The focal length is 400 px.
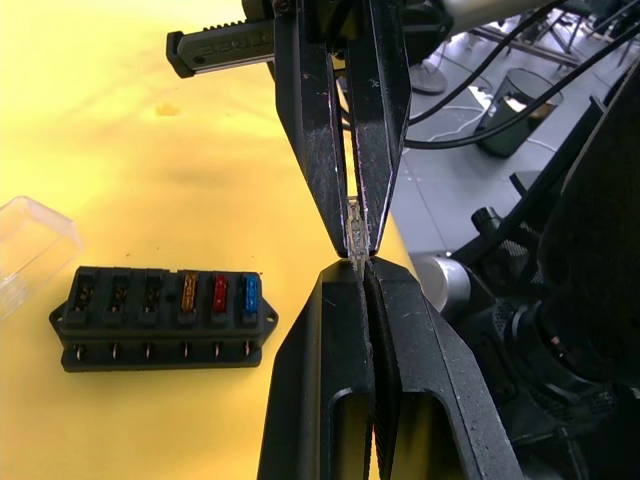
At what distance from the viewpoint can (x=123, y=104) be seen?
28.6cm

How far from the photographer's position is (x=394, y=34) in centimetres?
10.3

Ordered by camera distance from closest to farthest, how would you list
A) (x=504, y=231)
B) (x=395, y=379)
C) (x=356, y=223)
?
(x=395, y=379) → (x=356, y=223) → (x=504, y=231)

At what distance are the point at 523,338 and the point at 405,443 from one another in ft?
0.992

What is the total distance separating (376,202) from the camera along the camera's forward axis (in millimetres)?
95

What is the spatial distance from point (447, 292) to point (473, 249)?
32.0 centimetres

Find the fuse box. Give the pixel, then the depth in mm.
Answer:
(159, 316), 166 mm

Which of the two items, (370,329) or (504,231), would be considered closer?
(370,329)

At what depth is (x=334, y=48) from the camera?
0.112 m

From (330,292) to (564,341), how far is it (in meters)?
0.280

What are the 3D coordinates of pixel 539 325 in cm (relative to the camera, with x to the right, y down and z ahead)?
(17.7, 7.1, 31.1)

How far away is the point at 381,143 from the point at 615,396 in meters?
0.349

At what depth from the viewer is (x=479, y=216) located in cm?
73.6

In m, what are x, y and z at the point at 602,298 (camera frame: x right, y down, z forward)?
(0.175, 0.038, 0.238)

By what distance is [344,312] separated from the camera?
0.071m

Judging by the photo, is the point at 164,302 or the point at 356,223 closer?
the point at 356,223

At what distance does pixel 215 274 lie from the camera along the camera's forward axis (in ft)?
0.598

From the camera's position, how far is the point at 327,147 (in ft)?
0.316
